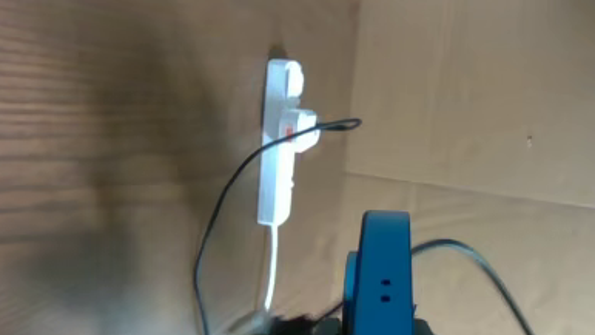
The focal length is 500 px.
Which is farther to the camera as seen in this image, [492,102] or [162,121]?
[492,102]

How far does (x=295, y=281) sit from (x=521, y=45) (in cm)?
59.2

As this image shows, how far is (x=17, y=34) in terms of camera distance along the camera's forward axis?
0.296 metres

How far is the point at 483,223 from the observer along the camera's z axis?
0.942 meters

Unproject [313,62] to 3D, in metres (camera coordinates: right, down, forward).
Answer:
(0.028, -0.161, 0.775)

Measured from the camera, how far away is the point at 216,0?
0.484 meters

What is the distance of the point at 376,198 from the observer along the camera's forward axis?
101.4cm

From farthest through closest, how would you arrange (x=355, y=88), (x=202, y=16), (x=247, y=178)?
(x=355, y=88), (x=247, y=178), (x=202, y=16)

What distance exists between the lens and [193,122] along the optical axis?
0.479 m

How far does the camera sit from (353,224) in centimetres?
103.9

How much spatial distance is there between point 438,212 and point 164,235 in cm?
64.9

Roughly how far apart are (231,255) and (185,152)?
16.8 centimetres

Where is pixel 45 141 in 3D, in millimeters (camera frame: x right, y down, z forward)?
(-147, -16, 324)

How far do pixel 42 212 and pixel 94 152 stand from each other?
0.177 feet

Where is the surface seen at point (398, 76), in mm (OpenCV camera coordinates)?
(202, -181, 977)

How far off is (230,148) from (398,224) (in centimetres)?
46.6

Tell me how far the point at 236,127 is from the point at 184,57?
12.8 centimetres

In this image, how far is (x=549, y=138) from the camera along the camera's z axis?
2.882 feet

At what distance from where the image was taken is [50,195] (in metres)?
0.333

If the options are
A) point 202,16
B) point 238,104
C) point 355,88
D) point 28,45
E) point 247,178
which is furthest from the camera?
point 355,88

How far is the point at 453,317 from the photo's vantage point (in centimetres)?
97.9

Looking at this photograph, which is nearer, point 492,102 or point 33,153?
point 33,153
